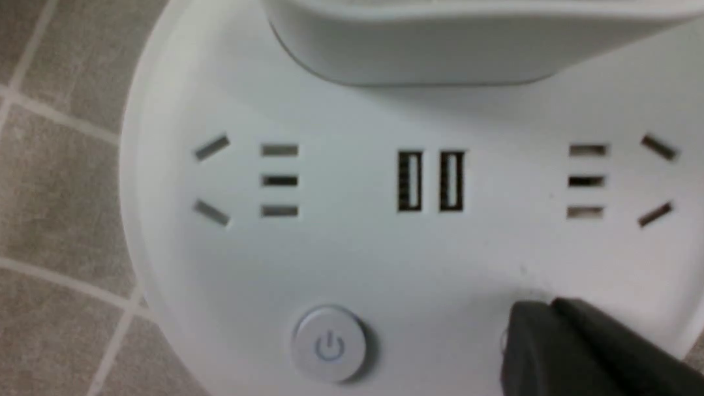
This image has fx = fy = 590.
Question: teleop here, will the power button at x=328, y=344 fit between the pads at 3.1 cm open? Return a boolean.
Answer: True

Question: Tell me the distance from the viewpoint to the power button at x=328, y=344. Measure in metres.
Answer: About 0.122 m.

